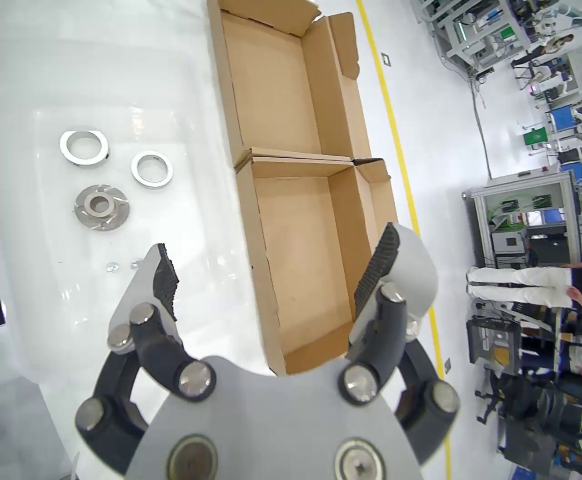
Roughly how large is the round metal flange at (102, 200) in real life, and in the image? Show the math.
Real size ≈ 5.6 cm
Edge pixels: (102, 184), (102, 230)
Apparent size = 230 - 184 = 46 px
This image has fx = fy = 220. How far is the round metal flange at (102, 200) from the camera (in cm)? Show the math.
Distance from the camera = focal length × real size / apparent size = 220 × 5.6 / 46 = 26.8 cm
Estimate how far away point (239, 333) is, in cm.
33.9
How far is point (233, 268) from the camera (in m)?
0.342
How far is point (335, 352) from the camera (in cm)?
34.8
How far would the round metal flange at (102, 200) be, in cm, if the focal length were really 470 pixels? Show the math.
Distance from the camera = focal length × real size / apparent size = 470 × 5.6 / 46 = 57.2 cm
